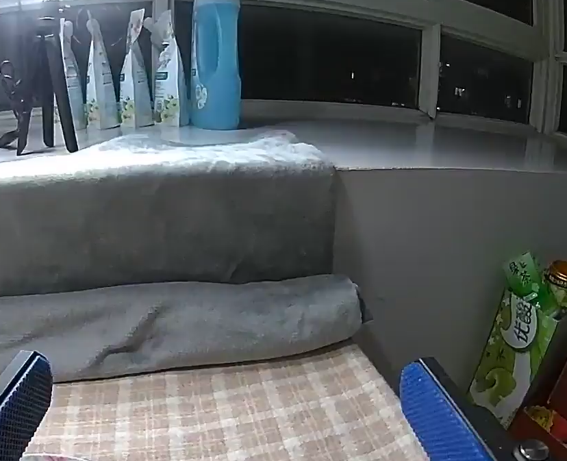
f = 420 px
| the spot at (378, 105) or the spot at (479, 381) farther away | The spot at (378, 105) |
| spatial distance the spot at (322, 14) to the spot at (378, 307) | 98.0 cm |
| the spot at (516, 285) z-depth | 59.9 cm |
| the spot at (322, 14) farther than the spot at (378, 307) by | 62.2 cm |
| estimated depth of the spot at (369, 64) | 128.6 cm |
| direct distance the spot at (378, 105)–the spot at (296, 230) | 103.0 cm |
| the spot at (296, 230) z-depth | 45.6 cm |
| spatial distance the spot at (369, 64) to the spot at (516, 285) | 93.0 cm |
